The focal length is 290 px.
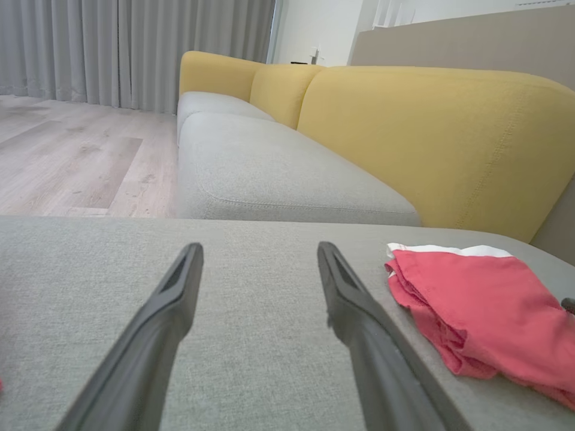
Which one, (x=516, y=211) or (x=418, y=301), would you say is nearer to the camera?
(x=418, y=301)

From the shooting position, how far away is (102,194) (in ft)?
3.788

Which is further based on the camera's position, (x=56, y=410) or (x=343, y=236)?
(x=343, y=236)

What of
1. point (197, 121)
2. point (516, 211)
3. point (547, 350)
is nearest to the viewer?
point (547, 350)

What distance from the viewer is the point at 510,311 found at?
0.249 meters

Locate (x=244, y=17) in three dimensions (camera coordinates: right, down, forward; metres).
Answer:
(-0.451, -2.087, 3.100)

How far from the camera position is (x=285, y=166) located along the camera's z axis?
73.2 centimetres

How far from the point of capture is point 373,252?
0.373 m

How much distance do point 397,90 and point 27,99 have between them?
3.318 meters

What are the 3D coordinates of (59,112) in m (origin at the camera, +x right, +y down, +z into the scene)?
(-1.933, -0.887, 2.305)

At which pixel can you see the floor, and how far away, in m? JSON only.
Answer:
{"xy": [24, 156], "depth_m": 1.336}

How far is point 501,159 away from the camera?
668 millimetres

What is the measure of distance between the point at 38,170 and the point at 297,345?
156.6cm

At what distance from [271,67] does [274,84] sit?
0.856 ft

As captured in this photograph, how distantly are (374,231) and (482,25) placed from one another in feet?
3.389

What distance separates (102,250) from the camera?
10.33 inches

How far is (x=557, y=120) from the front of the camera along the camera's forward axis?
0.655 meters

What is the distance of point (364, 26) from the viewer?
1.705 meters
